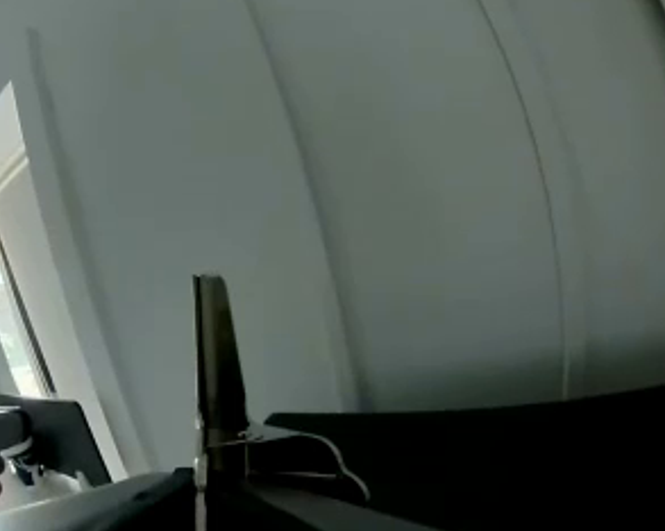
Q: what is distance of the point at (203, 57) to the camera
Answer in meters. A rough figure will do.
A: It's 0.45 meters away.
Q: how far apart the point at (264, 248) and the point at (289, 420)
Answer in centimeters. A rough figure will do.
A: Close to 23 centimeters.
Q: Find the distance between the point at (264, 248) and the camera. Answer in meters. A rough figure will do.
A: About 0.48 meters.
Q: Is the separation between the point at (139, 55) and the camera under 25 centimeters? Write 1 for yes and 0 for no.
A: 0
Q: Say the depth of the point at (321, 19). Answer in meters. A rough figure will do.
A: Approximately 0.42 meters.
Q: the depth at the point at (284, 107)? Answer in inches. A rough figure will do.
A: It's about 18 inches away.
